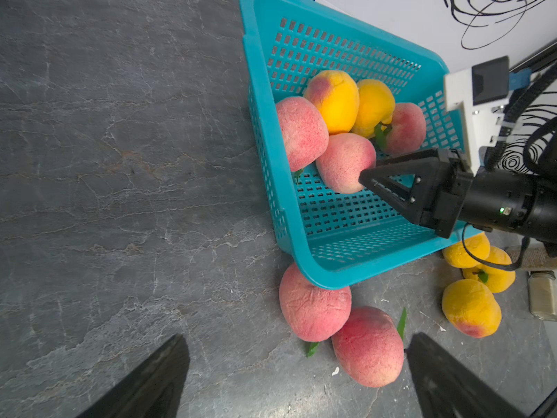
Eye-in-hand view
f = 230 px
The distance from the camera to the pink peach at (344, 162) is 10.7 inches.
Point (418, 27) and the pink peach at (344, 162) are 17.7 inches apart.
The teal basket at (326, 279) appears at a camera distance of 6.8 inches.
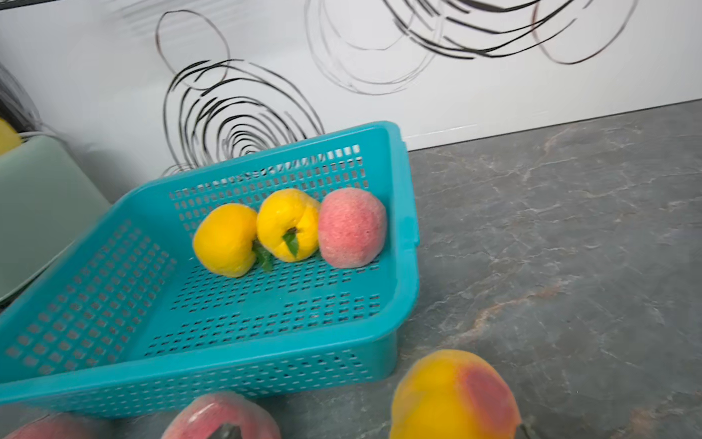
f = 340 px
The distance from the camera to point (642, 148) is 14.3 inches.
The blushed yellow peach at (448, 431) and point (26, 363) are 13.8 inches apart.
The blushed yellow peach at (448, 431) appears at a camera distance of 6.4 inches.
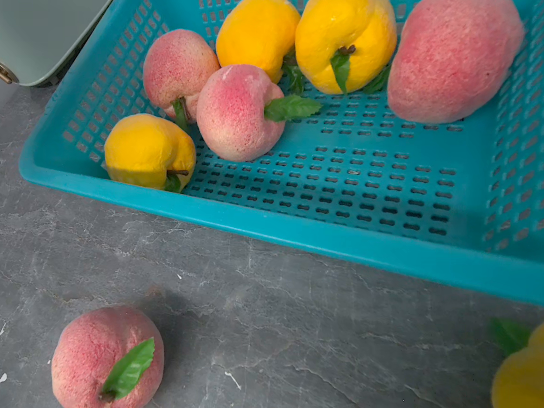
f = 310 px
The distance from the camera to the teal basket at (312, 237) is 5.4 inches.
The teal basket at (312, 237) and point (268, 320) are 4.5 inches apart.
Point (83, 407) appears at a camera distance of 6.6 inches.
